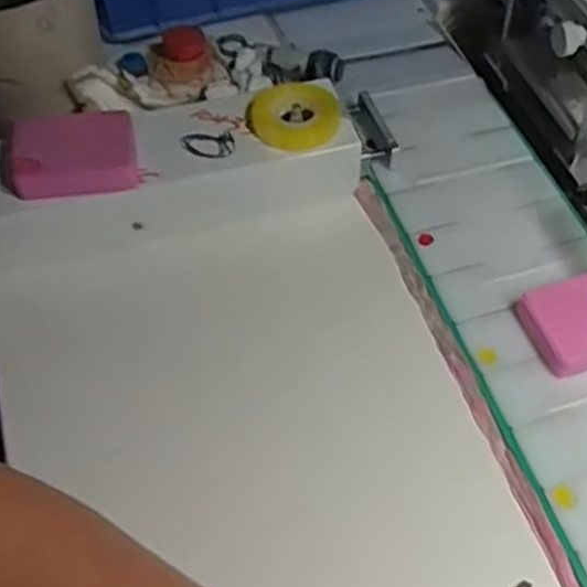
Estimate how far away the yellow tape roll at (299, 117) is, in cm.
51.4
